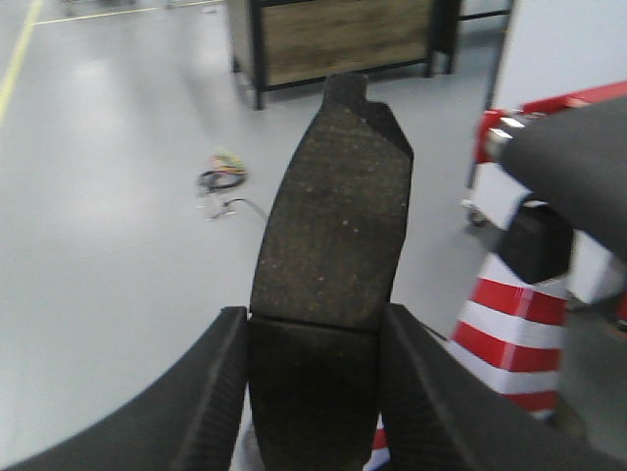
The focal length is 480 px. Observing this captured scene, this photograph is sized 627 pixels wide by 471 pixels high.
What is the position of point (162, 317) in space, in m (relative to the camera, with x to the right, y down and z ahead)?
(-0.459, 0.299, 1.482)

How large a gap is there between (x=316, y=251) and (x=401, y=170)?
33 millimetres

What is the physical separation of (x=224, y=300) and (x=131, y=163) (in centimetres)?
104.8

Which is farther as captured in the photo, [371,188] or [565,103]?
[565,103]

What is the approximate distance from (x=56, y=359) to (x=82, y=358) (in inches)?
2.92

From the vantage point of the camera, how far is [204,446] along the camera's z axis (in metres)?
0.075

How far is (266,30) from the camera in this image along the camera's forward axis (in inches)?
96.26

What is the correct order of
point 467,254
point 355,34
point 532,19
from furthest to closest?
point 355,34 → point 467,254 → point 532,19

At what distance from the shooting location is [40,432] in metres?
1.200

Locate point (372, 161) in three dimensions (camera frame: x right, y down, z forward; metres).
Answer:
(0.017, -0.016, 0.133)

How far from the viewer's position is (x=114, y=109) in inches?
107.65

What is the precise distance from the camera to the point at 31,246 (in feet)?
5.841

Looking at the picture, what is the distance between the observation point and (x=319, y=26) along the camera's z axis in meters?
2.523

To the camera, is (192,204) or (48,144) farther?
(48,144)

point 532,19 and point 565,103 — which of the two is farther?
point 532,19

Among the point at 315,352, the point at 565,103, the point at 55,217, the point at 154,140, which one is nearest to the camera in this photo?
the point at 315,352

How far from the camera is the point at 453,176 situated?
2.057 metres

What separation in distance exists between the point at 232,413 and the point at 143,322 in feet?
4.863

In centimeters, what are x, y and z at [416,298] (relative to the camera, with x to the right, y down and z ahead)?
(32.4, 24.7, 150.8)

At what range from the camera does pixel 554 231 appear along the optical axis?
0.767 metres

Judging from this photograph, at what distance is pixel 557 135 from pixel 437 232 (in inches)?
42.93

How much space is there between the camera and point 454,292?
151.8 cm

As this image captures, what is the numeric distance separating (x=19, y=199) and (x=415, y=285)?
1653 mm
